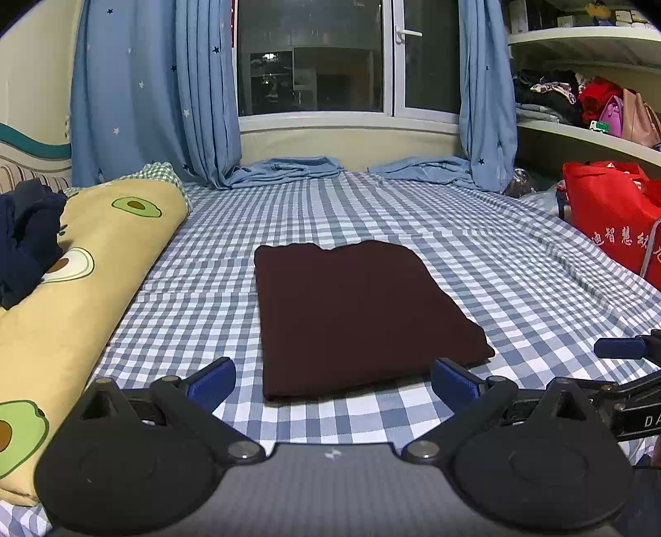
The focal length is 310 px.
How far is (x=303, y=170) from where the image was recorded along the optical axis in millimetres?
1297

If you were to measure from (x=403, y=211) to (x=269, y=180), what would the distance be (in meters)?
0.637

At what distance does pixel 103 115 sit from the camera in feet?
3.213

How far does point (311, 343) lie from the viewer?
1.146 feet

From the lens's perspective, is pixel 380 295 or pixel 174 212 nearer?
pixel 380 295

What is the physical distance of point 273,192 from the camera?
1.120 meters

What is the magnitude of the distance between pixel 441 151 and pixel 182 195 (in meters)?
1.267

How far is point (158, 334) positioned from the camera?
0.407m

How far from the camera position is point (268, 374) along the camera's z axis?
0.312 meters

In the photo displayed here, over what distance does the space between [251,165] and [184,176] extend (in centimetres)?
32.9

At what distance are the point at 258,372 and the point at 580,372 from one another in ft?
1.430

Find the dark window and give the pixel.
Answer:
(314, 58)

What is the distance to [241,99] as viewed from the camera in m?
1.284

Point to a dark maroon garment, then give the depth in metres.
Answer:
(355, 313), 0.399 metres

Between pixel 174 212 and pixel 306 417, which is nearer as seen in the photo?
pixel 306 417

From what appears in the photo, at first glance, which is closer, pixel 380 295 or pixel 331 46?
pixel 380 295

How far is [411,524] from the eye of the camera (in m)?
0.038

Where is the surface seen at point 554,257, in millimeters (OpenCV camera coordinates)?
(548, -71, 615)

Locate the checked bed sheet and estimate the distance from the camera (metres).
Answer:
(515, 289), 0.504 metres

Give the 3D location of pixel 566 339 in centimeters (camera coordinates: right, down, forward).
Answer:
(36.4, 8.3, 37.3)
